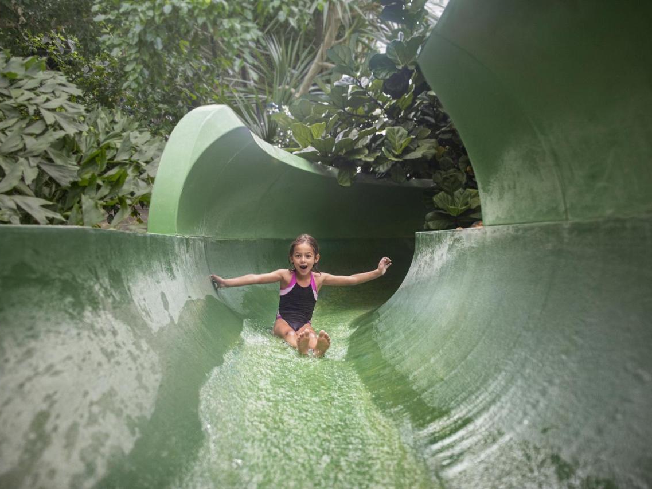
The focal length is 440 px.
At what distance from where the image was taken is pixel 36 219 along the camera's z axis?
2.78 meters

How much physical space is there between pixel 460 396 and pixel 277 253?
3563 millimetres

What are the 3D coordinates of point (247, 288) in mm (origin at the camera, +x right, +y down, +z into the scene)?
(-670, 374, 3758)

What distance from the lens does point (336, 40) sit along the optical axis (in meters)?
10.0

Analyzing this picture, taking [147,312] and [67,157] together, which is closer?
[147,312]

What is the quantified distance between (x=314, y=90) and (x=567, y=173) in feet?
31.7

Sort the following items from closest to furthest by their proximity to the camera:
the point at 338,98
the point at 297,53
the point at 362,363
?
the point at 362,363
the point at 338,98
the point at 297,53

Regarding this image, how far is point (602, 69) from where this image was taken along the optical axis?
1.30 meters

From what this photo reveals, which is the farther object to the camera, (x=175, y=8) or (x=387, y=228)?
(x=387, y=228)

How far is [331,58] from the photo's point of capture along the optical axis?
16.0ft

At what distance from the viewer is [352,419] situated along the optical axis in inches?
62.8

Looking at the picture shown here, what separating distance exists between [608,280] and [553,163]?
1.87 feet

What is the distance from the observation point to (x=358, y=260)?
6008 millimetres

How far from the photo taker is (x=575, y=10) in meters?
1.29

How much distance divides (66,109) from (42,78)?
0.27 metres

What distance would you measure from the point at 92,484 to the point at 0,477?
0.60 feet

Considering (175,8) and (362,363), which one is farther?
(175,8)

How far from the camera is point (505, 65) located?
1.68m

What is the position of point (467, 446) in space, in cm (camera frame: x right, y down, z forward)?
(43, 61, 131)

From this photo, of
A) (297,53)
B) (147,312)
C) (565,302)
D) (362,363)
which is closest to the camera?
(565,302)

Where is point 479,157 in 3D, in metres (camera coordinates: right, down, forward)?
(0.82, -0.46, 2.30)

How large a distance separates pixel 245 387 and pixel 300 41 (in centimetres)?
937

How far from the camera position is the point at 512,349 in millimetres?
1522
